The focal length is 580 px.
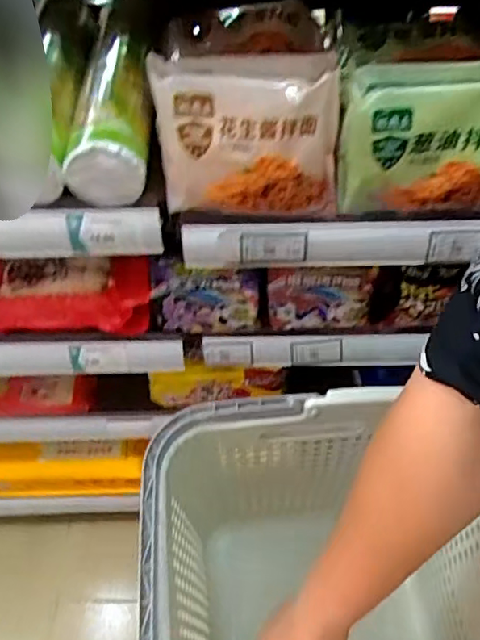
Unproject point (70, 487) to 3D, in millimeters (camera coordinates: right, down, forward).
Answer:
(-295, 292, 1010)

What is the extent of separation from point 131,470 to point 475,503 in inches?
29.85

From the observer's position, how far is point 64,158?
1.584 ft

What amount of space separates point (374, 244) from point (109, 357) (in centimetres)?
34.4

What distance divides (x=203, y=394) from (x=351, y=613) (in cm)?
46.0

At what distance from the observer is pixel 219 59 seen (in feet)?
1.496

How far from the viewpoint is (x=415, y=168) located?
479mm

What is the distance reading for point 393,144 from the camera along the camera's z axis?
18.18 inches

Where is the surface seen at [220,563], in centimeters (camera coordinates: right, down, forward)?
(-2.3, 28.8, 67.9)

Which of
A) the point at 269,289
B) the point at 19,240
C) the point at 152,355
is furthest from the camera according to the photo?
the point at 152,355

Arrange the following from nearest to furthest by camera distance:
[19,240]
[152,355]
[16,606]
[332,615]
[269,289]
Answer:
[332,615] < [19,240] < [269,289] < [152,355] < [16,606]

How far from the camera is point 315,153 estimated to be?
476mm

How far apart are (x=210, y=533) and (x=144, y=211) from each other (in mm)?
385

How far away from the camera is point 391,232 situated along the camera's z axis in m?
0.533

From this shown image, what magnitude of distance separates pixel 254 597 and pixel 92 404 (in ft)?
1.143

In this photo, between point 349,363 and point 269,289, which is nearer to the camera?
point 269,289

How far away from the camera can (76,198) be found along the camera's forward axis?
1.642 ft

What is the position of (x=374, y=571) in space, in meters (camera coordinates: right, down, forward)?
(0.082, 0.154, 0.349)

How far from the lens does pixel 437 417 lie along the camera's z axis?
0.286 m

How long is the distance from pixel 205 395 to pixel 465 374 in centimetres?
57.4

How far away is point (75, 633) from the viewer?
1058 mm

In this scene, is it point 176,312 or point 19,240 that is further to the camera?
point 176,312

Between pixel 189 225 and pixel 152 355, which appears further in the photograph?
pixel 152 355
